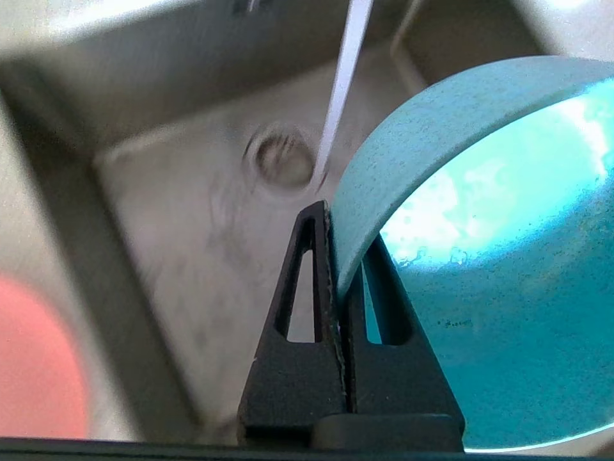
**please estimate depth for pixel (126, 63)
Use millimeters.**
Close to 422 millimeters.

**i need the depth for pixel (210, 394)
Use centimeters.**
About 49.4 centimeters from the camera.

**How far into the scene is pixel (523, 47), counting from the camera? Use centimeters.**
About 46.7 centimeters from the camera.

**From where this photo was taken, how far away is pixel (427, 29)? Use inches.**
About 22.7 inches.

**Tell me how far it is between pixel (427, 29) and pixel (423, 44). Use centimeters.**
It comes to 2.1 centimeters.

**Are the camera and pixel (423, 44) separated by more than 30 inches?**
no

